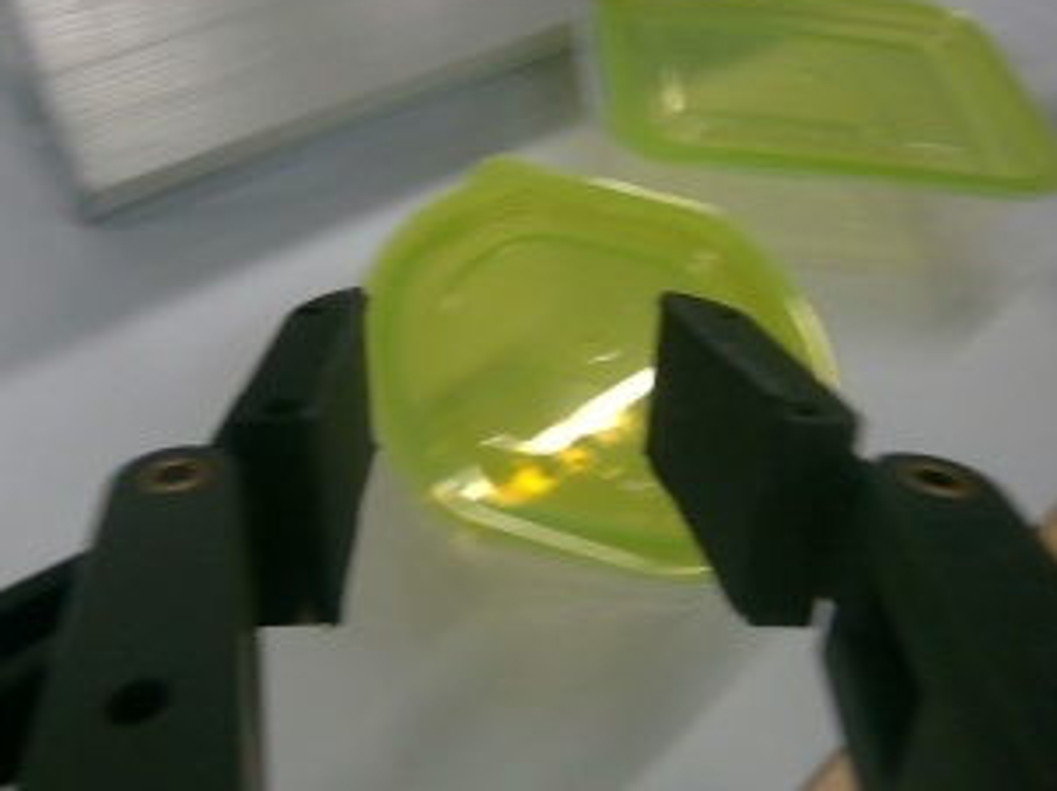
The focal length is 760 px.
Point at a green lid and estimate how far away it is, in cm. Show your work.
Position in the image: (764, 75)
Endpoints: (597, 58), (1029, 101)
Size in pixels = √((1029 - 597)² + (101 - 58)²) = 434 px
Real size ≈ 15.2 cm
Depth = focal length · real size / size in pixels = 760 · 15.2 / 434 = 26.6 cm
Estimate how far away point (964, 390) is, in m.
0.246
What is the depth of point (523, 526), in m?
0.162
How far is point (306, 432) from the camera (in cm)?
8.2
